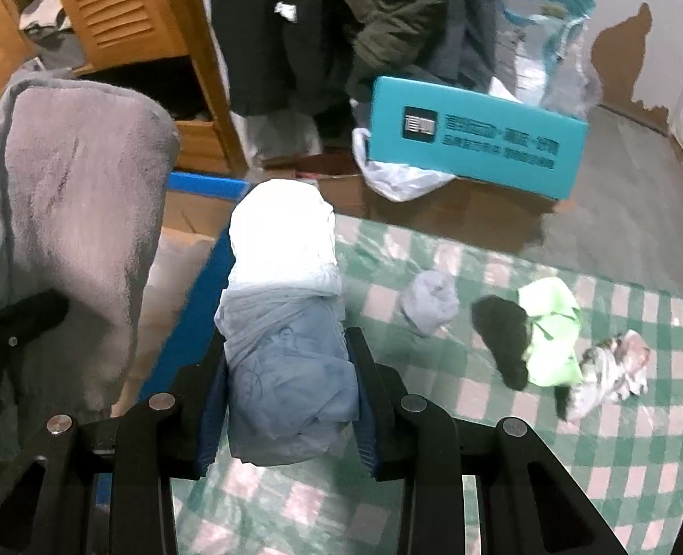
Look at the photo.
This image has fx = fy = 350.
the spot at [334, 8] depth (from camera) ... 17.5 inches
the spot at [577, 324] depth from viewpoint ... 11.6 inches
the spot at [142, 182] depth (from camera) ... 5.8 inches
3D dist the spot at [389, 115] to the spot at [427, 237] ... 8.6 inches
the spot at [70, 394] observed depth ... 4.9 inches
